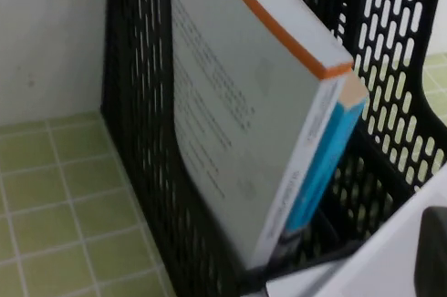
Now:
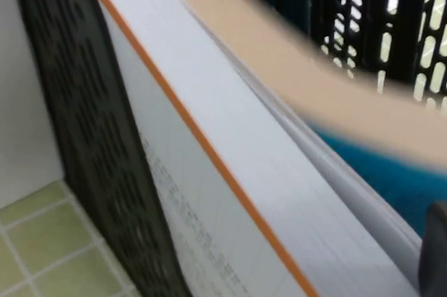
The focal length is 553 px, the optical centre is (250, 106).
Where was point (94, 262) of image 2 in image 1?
[107, 165]
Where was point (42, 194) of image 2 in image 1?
[82, 116]
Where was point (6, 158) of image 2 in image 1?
[66, 72]
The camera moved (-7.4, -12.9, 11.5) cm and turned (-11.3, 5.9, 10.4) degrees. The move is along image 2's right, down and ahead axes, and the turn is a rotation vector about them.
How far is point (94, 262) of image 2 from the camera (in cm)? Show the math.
In image 1: (107, 165)
Lens distortion: small
Corrected for the turn = (107, 165) rotated by (11.3, -5.9, -10.4) degrees = (49, 87)
Disparity in y = 87 - 262 = -175 px
Pixels from centre = 87 - 106 = -19 px
Depth = (focal length * move down - pixels from centre * move ahead) / disparity = (553 * (-12.9) - (-19) * 11.5) / (-175) = (-7133.7 - (-218.5)) / (-175) = -6915.2 / (-175) = 39.5 cm
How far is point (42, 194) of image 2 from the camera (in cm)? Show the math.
In image 1: (82, 116)
Lens distortion: small
Corrected for the turn = (82, 116) rotated by (11.3, -5.9, -10.4) degrees = (10, 42)
Disparity in y = 42 - 194 = -152 px
Pixels from centre = 42 - 106 = -64 px
Depth = (focal length * move down - pixels from centre * move ahead) / disparity = (553 * (-12.9) - (-64) * 11.5) / (-152) = (-7133.7 - (-736)) / (-152) = -6397.7 / (-152) = 42.1 cm
